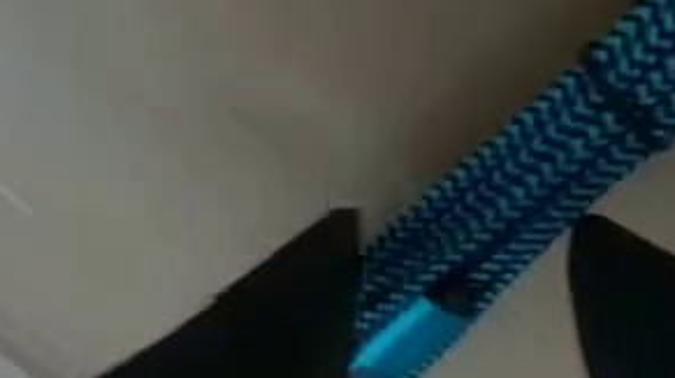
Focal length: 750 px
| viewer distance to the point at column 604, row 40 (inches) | 3.6 |
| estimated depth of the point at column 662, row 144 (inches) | 3.8 |
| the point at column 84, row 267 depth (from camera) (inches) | 5.6 |
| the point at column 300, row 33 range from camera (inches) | 4.3 |
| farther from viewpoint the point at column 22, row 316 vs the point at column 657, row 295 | point at column 22, row 316 |
